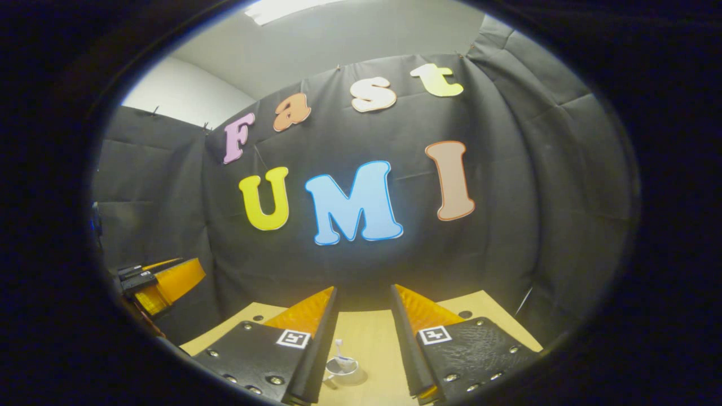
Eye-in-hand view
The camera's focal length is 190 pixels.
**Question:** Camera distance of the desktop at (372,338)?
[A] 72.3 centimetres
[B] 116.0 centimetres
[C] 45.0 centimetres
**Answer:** [C]

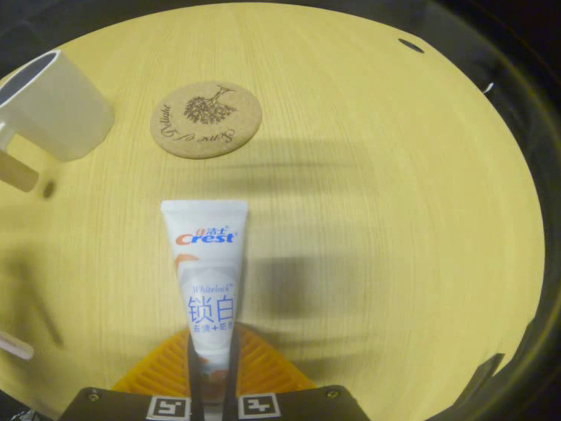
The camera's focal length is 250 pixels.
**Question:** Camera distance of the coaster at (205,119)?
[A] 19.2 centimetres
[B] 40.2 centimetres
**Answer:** [A]

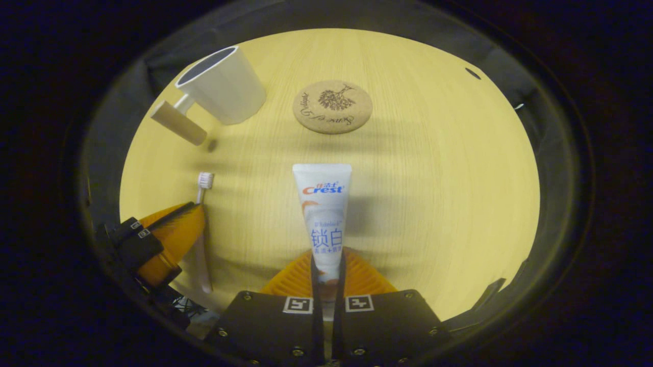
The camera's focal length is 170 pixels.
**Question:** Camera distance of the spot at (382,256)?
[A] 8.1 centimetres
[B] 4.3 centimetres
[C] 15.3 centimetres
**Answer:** [C]

